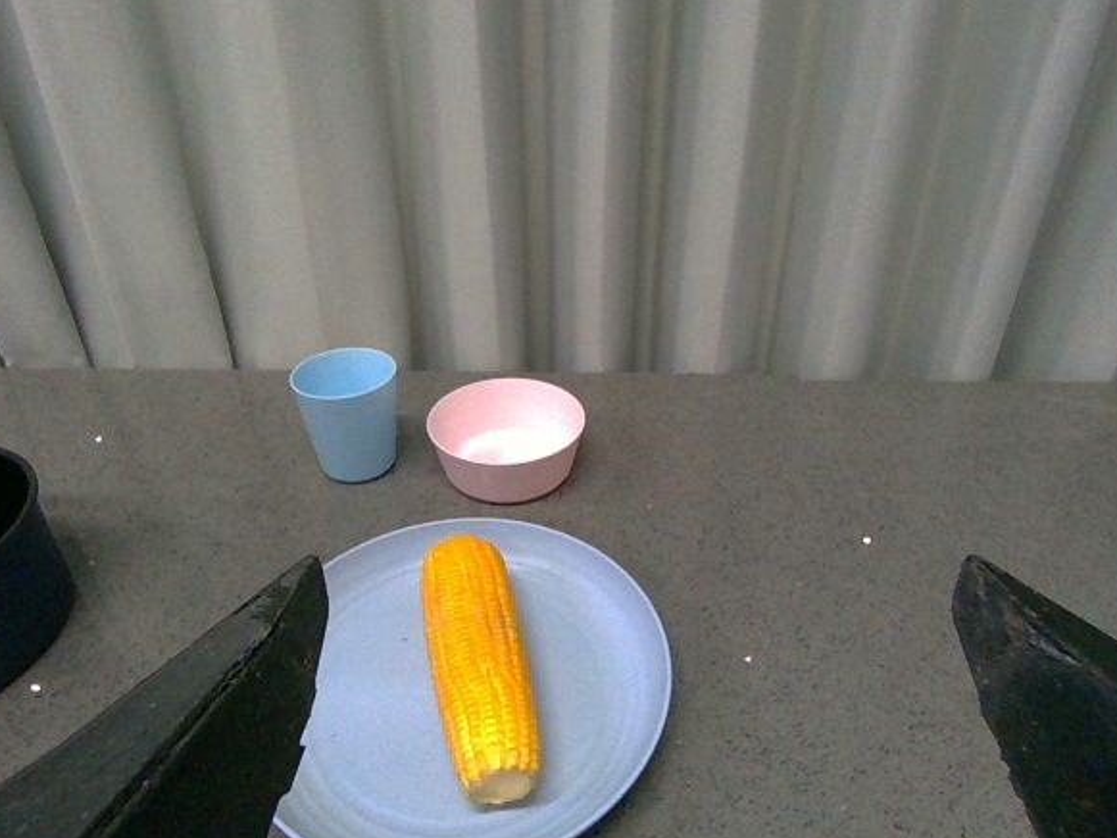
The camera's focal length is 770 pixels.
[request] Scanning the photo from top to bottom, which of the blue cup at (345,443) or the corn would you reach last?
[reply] the corn
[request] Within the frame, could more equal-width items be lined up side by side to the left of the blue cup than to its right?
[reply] no
